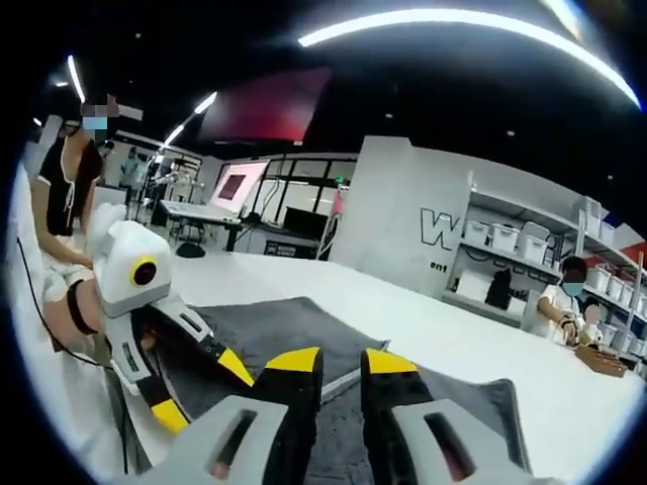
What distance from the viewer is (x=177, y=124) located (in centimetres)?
320.1

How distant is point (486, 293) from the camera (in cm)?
185.4

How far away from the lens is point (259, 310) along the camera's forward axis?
35.0 cm

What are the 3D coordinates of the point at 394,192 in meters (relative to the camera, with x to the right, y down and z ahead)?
(0.805, -0.808, 2.728)

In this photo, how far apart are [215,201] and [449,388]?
97.5 cm

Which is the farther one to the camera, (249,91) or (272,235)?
(272,235)

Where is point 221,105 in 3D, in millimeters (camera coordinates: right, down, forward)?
(-509, -660, 687)

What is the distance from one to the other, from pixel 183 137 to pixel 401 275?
5648mm

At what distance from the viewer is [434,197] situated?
2.575m

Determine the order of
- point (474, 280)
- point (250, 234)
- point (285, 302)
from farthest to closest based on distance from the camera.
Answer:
point (250, 234)
point (474, 280)
point (285, 302)

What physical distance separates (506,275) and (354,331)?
2354 millimetres

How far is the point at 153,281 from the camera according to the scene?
0.126m

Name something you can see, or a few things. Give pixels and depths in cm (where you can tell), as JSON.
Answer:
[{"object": "towel", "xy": [303, 323], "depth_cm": 35.3}, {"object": "person", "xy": [71, 172]}]

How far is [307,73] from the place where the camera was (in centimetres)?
59.6

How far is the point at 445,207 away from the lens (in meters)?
2.493

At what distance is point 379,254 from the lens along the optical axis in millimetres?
2855

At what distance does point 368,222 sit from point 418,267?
89.5 centimetres

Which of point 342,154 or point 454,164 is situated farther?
point 342,154
